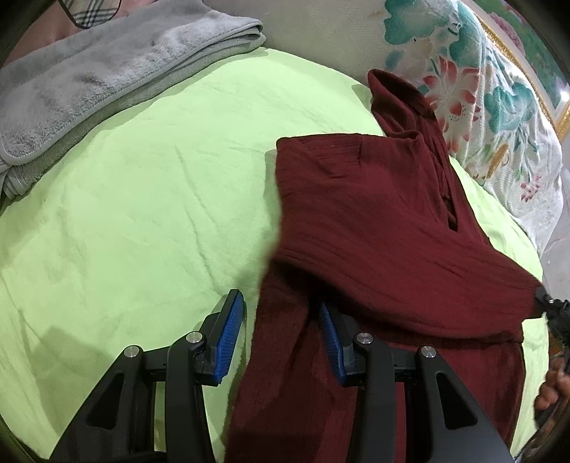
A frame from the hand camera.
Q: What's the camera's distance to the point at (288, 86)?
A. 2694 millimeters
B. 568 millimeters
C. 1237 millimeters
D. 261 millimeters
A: D
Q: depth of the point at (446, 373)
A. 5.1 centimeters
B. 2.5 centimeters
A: A
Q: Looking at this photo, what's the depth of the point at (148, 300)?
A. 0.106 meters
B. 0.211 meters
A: A
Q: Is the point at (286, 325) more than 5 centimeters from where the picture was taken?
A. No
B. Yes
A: B
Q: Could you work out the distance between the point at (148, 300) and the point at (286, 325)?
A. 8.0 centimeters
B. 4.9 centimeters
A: A
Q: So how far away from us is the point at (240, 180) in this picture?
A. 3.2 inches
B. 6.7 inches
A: B
